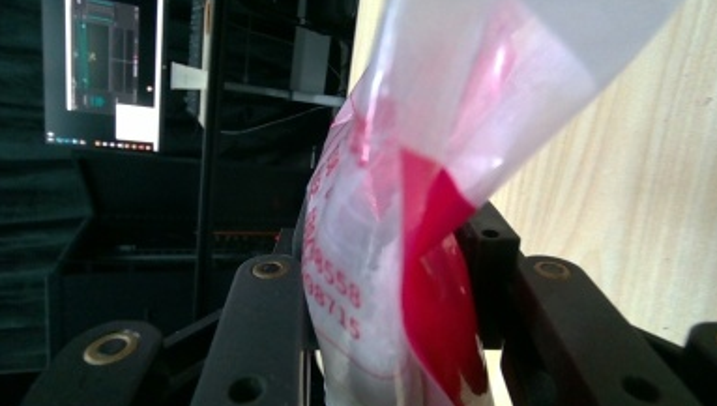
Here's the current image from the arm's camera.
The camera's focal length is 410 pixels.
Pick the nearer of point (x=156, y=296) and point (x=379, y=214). It's point (x=379, y=214).
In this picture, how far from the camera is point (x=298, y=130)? Estimated at 2.03 m.
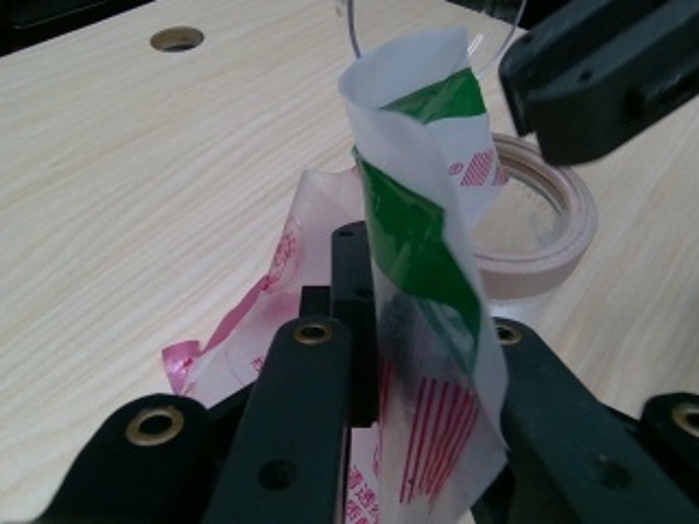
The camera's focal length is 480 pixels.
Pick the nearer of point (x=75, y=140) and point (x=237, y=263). It's point (x=237, y=263).
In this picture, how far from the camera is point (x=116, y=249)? Estimated at 0.28 m.
